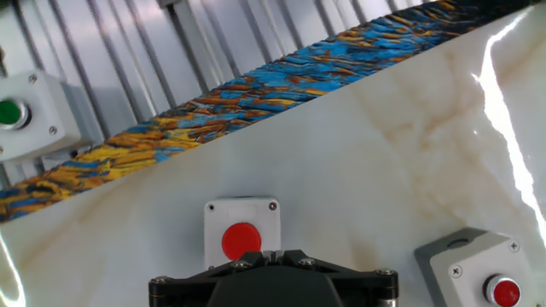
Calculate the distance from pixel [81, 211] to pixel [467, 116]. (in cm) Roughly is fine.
45 centimeters
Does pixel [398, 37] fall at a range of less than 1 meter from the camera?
yes
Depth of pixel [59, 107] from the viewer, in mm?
365 millimeters
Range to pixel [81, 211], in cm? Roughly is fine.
42 centimeters
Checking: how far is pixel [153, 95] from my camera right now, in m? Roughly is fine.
0.44 meters
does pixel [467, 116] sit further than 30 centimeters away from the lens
yes
